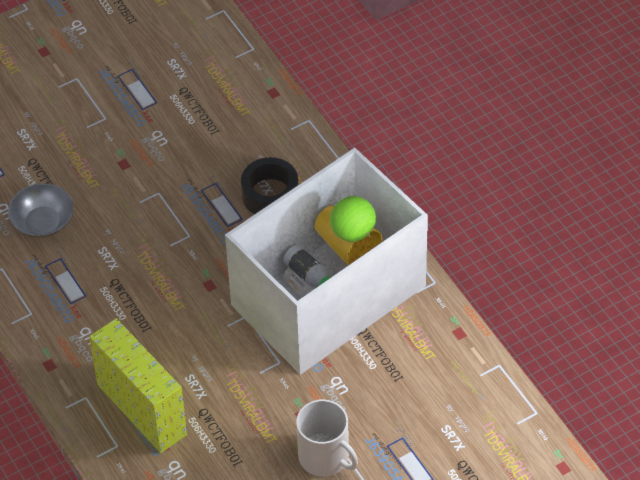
Give me the range from the camera to pixel (512,157). (in m) It's about 5.76 meters away.
From where this photo was taken, how far away is the mug seen at (324,439)? (in m) Looks like 4.35 meters.
Distance of the bottle seen at (306,266) from the lens? (in m) Close to 4.46 meters.
Depth estimate for pixel (127,373), please. (in m) It's about 4.26 meters away.
So how far away from us is the bowl seen at (40,210) in this picture? (in m) It's 4.66 meters away.
what is distance between the bottle seen at (306,266) and pixel (302,357)
(in m) Somewhere around 0.17 meters.
Estimate how far from the lens pixel (78,168) is. (in m) Close to 4.72 meters.
